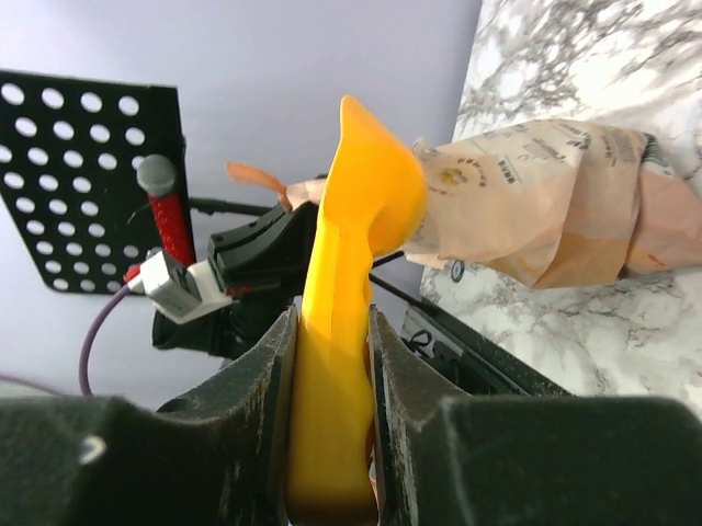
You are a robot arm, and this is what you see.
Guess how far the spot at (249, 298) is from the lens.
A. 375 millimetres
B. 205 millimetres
A
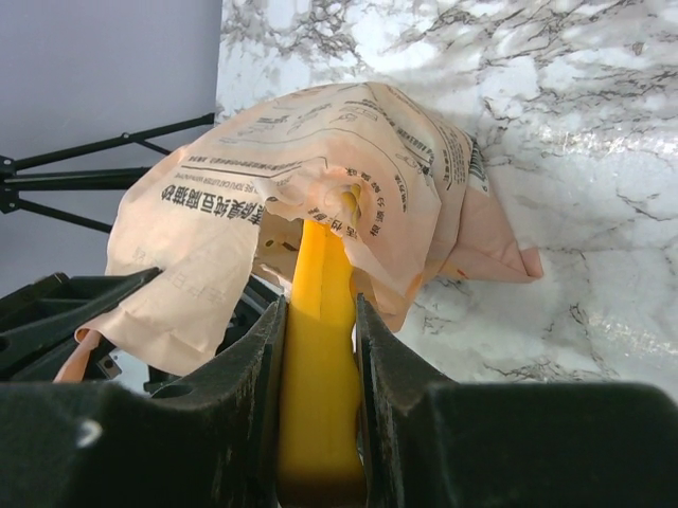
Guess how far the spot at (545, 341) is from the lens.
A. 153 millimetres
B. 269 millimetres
B
